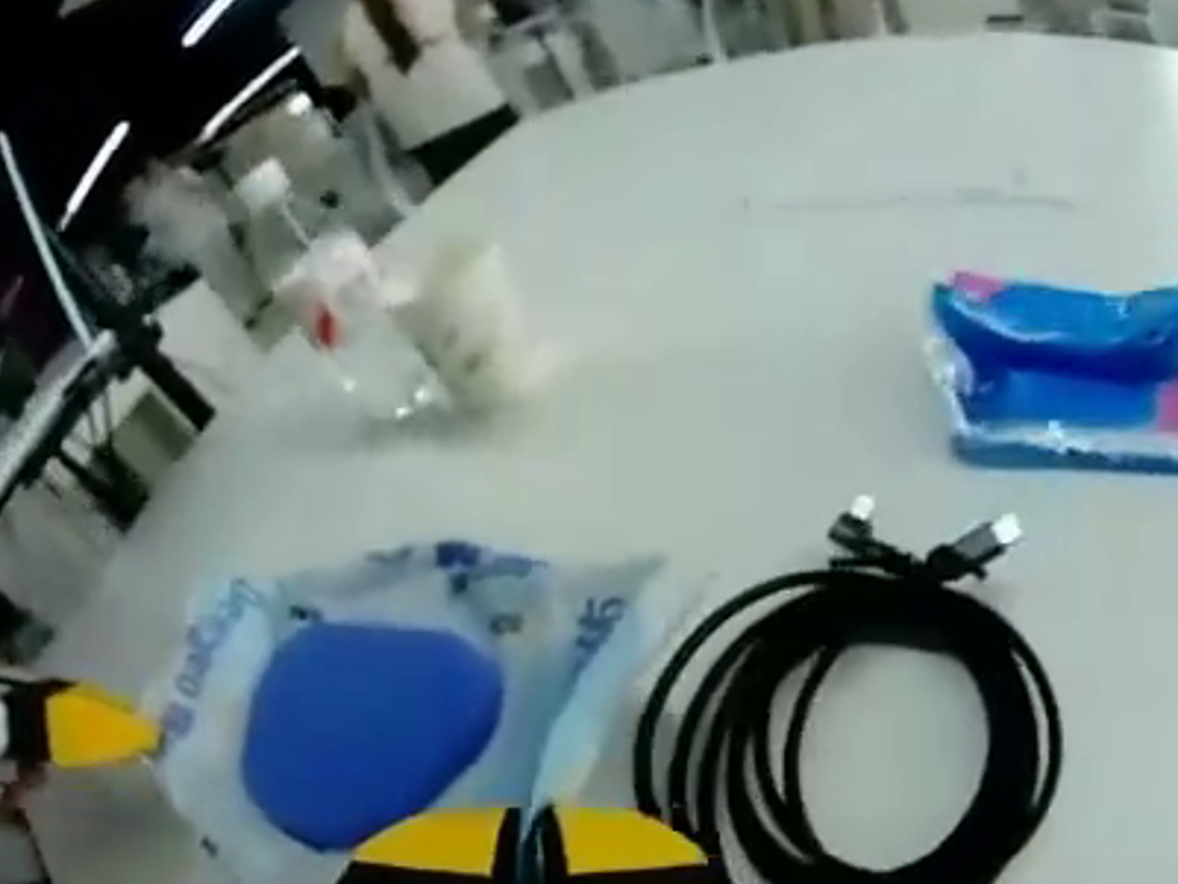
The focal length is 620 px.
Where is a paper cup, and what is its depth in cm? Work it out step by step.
Pixel: (462, 315)
Edges: (427, 358), (516, 295)
Apparent span = sqrt((516 - 427)**2 + (358 - 295)**2) = 109 px
Actual span ~ 5.4 cm
Distance from the camera = focal length * actual span / apparent span = 620 * 5.4 / 109 = 30.7 cm
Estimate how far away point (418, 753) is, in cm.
13.9
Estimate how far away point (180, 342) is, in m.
1.659
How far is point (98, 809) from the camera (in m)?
0.273
